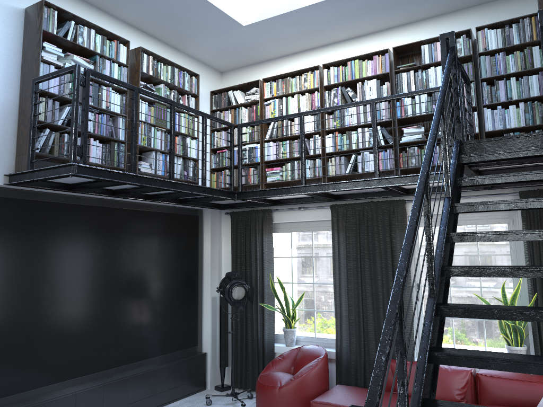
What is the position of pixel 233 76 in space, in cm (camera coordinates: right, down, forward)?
(-57, -162, 704)

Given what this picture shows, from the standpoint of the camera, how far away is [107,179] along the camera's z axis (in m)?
3.99

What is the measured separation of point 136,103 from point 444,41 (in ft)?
8.87

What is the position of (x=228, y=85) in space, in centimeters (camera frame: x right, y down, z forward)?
(-64, -150, 706)

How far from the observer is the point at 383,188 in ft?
15.9

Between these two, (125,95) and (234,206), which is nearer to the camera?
(125,95)

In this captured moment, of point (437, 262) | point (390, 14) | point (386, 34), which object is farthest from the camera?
point (386, 34)

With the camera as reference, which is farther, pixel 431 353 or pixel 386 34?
pixel 386 34

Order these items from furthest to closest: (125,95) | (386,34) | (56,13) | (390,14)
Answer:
(386,34) → (390,14) → (125,95) → (56,13)

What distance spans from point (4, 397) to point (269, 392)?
8.23 feet

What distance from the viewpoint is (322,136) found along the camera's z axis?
5853 mm

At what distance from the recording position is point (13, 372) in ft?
13.8

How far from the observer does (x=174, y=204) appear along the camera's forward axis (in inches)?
237

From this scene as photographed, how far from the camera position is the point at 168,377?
5.73 m

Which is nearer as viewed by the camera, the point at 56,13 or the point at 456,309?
the point at 456,309

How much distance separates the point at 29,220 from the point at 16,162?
577mm

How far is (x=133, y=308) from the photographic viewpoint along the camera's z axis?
215 inches

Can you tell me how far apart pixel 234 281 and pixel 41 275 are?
210cm

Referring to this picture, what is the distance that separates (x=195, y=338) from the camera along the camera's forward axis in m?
6.31

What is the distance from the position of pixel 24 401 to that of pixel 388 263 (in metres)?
3.89

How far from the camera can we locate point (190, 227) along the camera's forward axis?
252 inches

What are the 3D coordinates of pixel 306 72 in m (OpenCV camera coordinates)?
(0.46, -1.48, 6.17)

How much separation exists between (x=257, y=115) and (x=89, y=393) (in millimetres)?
3845
